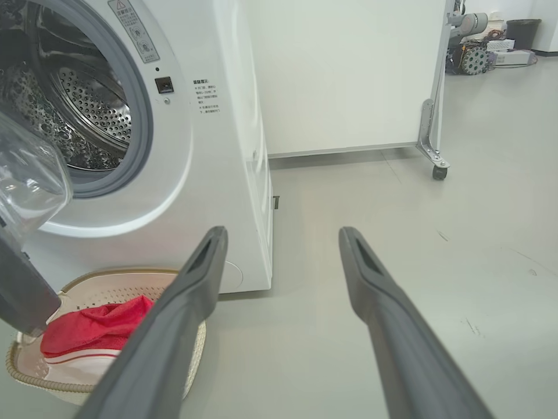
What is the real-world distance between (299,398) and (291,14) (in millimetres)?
994

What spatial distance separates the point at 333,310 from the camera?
599 millimetres

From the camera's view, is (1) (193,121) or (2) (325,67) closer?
(1) (193,121)

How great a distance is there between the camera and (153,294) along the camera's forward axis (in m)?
0.579

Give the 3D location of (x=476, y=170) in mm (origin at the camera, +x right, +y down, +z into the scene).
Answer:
(696, -136, 1017)

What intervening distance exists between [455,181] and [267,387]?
2.935 feet

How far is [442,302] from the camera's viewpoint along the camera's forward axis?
1.909ft

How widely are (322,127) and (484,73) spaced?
2061 millimetres

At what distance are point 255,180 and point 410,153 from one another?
2.899ft

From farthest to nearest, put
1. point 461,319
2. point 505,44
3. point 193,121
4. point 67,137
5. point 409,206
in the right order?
point 505,44, point 409,206, point 67,137, point 461,319, point 193,121

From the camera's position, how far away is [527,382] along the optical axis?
0.433 metres

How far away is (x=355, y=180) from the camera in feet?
3.471

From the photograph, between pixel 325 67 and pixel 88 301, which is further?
pixel 325 67

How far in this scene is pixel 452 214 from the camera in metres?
0.830

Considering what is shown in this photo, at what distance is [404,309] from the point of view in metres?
0.076

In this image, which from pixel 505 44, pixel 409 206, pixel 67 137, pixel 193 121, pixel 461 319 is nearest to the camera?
pixel 193 121

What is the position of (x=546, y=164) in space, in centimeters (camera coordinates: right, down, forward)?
(94.5, -15.8, 100.2)

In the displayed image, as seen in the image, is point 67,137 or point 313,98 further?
point 313,98

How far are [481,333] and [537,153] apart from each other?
3.046 feet

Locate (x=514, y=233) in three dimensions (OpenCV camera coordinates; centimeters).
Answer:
(61.1, 6.1, 73.2)

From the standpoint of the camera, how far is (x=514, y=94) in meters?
1.728

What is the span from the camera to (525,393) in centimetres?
41.9

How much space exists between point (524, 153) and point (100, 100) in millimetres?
1449
